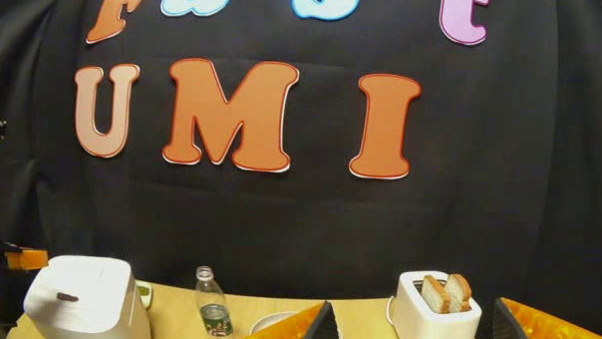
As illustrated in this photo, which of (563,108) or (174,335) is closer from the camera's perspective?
(174,335)

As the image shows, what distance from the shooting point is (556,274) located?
66.7 cm

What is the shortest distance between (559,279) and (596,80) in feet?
2.36

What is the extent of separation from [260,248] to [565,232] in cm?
89.5

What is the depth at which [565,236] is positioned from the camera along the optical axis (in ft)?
2.18

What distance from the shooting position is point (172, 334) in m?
0.59

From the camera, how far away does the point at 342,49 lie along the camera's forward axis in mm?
786

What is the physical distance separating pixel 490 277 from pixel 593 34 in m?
1.00

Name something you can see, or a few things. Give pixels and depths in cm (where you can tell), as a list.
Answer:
- toaster (433, 322): 44.4 cm
- bottle (211, 307): 53.3 cm
- rice cooker (84, 312)

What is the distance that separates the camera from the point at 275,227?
862mm

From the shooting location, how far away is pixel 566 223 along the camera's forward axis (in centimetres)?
67.0

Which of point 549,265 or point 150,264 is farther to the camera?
point 150,264

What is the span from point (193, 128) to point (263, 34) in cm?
33.1

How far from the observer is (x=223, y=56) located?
0.80 meters

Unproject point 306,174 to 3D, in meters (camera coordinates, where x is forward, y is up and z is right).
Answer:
(0.841, -0.016, 0.014)

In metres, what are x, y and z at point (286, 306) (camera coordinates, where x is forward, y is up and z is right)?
(0.754, -0.392, -0.062)

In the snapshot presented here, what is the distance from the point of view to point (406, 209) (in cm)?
84.3

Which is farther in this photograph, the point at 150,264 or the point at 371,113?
the point at 150,264
